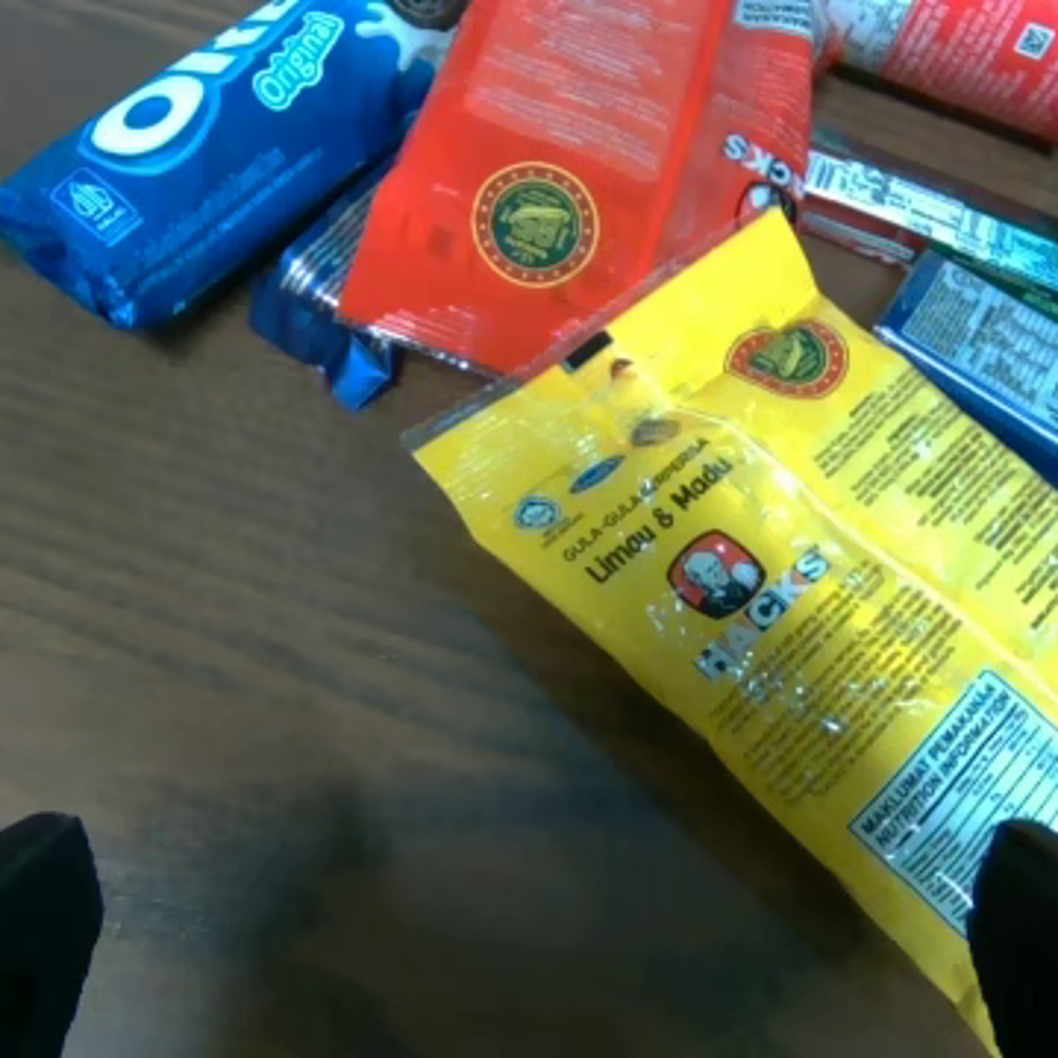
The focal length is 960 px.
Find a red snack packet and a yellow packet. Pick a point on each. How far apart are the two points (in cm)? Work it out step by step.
Red snack packet: at (615, 127), depth ≈ 22.2 cm
Yellow packet: at (941, 674), depth ≈ 17.7 cm
Offset across the image ≈ 13.3 cm
Depth offset = 22.2 - 17.7 = 4.5 cm
Straight-line distance = √(offset across the image² + depth offset²) = √(13.3² + 4.5²) = 14.0 cm
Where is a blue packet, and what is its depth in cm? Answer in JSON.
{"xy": [171, 189], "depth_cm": 20.7}
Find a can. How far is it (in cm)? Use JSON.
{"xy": [1033, 63], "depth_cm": 27.6}
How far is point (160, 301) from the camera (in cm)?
20.9
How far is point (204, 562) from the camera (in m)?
0.199
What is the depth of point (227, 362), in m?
0.224
